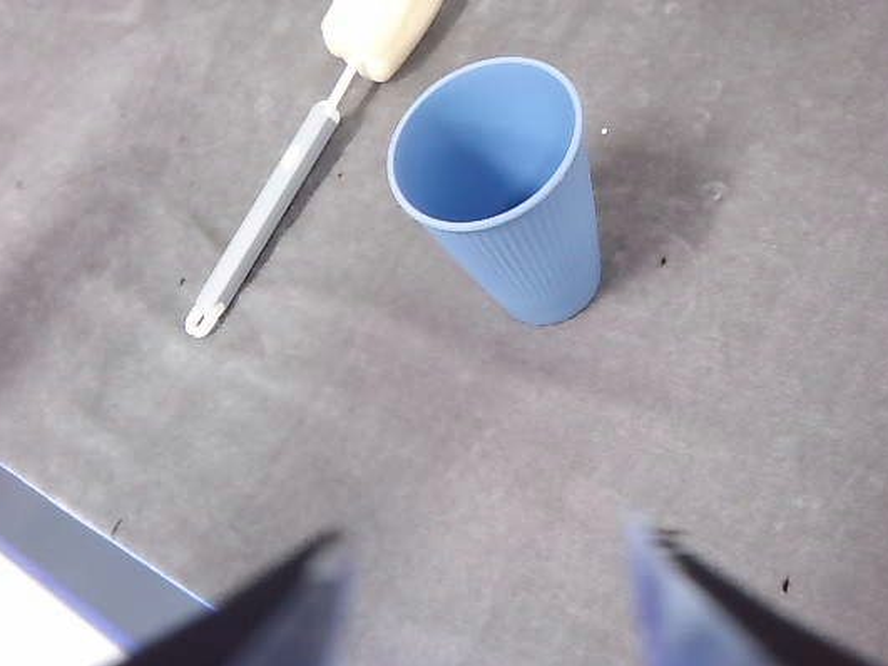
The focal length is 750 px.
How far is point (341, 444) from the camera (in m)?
0.397
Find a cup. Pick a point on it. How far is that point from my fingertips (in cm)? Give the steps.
Where the fingertips would meet: at (494, 544), depth ~ 13.4 cm
Cup: at (487, 151), depth ~ 35.9 cm
Ahead = object depth - fingertip depth = 35.9 - 13.4 = 22.5 cm
Right of the fingertips ~ -0.3 cm
Down from the fingertips ~ -14.4 cm
Total distance = sqrt(ahead**2 + right**2 + down**2) = sqrt(22.5**2 + (-0.3)**2 + (-14.4)**2) = 26.7 cm
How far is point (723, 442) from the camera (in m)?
0.334
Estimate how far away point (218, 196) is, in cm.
49.6
